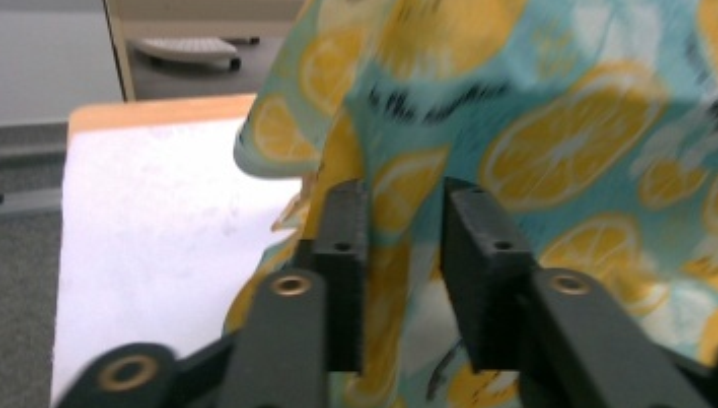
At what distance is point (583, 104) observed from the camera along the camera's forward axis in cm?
13.7

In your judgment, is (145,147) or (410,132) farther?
(145,147)

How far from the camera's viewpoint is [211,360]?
6.5cm

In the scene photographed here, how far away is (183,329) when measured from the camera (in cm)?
29.0

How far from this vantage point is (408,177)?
11.0 centimetres

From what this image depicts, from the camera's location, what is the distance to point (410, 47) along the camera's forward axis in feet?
0.399

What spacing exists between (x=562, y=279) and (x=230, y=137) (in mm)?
447

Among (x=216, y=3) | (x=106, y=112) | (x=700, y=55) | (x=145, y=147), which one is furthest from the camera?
(x=216, y=3)

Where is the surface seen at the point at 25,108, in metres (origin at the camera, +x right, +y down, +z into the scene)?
(-0.991, -0.284, 1.291)

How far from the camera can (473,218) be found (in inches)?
3.35

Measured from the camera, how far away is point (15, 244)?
1055mm

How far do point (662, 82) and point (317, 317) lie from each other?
145mm

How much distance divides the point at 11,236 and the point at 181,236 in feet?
3.314

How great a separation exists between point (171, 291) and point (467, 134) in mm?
258

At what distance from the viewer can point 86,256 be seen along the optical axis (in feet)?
1.063

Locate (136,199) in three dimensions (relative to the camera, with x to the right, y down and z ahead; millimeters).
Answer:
(-191, -4, 378)

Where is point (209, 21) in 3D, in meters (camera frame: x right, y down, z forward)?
(-0.479, -0.588, 1.395)

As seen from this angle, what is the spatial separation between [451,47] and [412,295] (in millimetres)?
71

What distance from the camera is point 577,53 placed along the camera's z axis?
0.134m

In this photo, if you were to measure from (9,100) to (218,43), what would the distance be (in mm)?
863

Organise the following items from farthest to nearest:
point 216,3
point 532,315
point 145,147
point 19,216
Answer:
point 216,3
point 19,216
point 145,147
point 532,315

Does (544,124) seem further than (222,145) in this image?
No

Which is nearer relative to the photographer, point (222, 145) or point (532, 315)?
point (532, 315)
